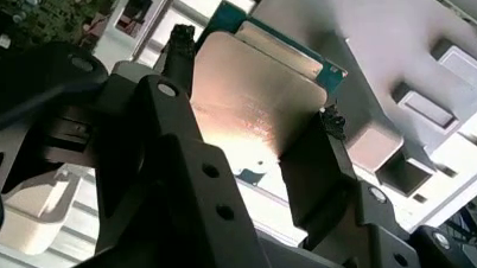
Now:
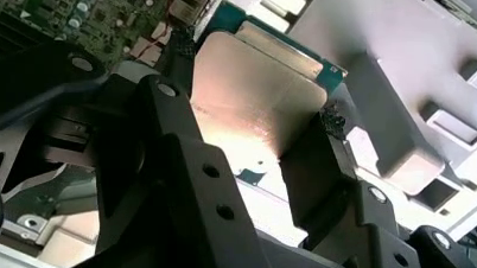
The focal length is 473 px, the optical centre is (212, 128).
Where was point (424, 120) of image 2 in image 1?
[395, 102]
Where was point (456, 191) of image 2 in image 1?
[429, 175]
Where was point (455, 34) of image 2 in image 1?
[424, 12]
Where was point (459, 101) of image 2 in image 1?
[432, 82]
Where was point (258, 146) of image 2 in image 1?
moved
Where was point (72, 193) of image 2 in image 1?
hidden
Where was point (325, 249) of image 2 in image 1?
on the gripper
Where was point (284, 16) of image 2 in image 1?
out of view
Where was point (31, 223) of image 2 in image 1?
out of view
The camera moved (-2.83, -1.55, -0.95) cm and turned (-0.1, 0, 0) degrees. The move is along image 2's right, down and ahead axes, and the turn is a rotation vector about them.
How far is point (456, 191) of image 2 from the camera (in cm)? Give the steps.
In image 1: (429, 175)
Lens distortion: small
With the camera's turn undone = (429, 175) rotated by (0.1, 0, 0) degrees = (429, 174)
Parallax in x = 429 − 456 = -27 px
Pixels from centre = 429 − 212 = 217 px
Depth = (focal length × move right − pixels from centre × move ahead) ÷ parallax = (473 × (-2.83) − 217 × (-0.95)) ÷ (-27) = (-1338.59 − (-206.15)) ÷ (-27) = -1132.44 ÷ (-27) = 41.9 cm
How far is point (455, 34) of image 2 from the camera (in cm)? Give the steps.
In image 1: (424, 12)
Lens distortion: small
With the camera's turn undone = (424, 12) rotated by (0.1, 0, 0) degrees = (424, 11)
Parallax in x = 424 − 455 = -31 px
Pixels from centre = 424 − 212 = 212 px
Depth = (focal length × move right − pixels from centre × move ahead) ÷ parallax = (473 × (-2.83) − 212 × (-0.95)) ÷ (-31) = (-1338.59 − (-201.4)) ÷ (-31) = -1137.19 ÷ (-31) = 36.7 cm
